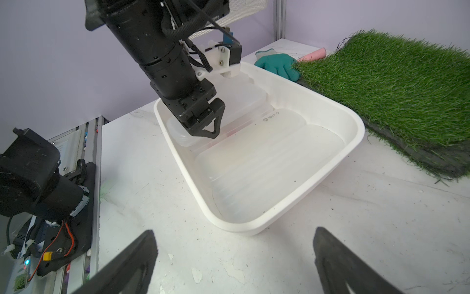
### Looking at the image, does the white storage box located at (248, 177) sit to the right of the end effector?
[a] No
[b] Yes
[b]

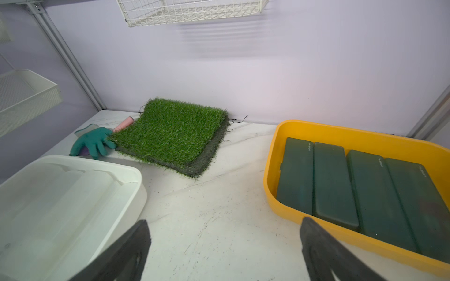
### Looking at the image, does the white storage box located at (72, 202) sit to the right of the end effector?
[a] Yes
[b] No
[b]

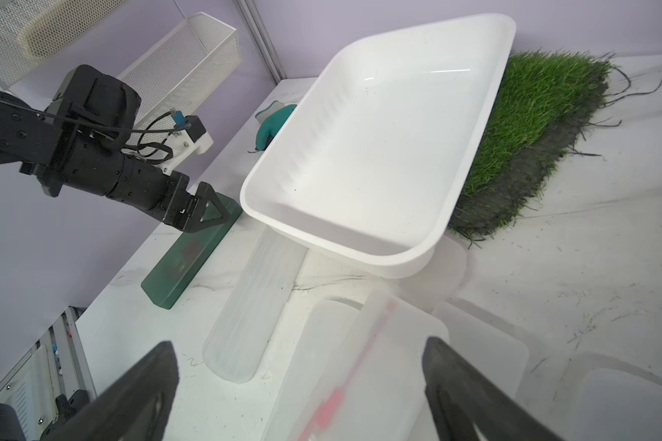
### Looking at the image, does the green case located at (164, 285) sit to the right of the end effector?
[a] No
[b] Yes
[a]

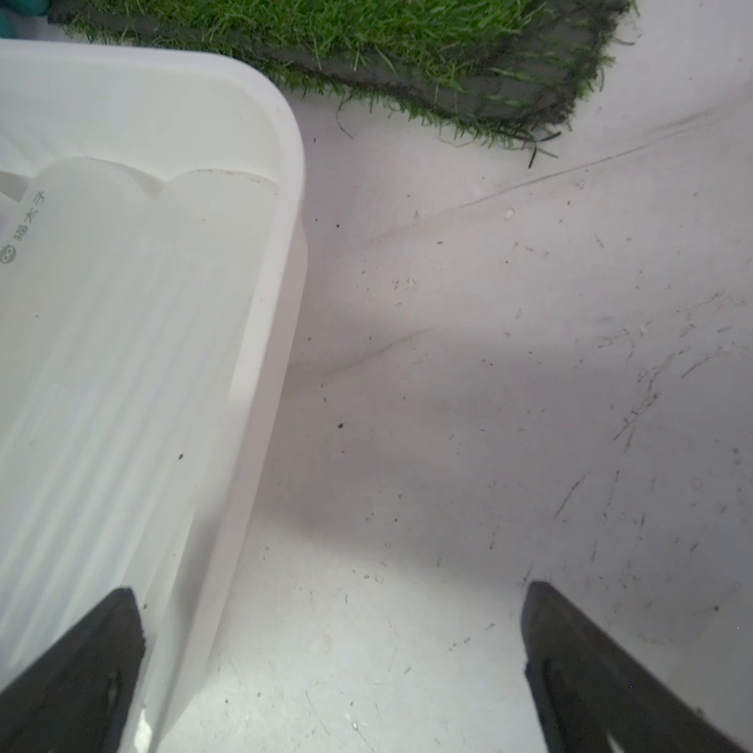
### Looking at the image, does the white storage box located at (21, 252) sit to the right of the end effector?
[a] No
[b] Yes
[a]

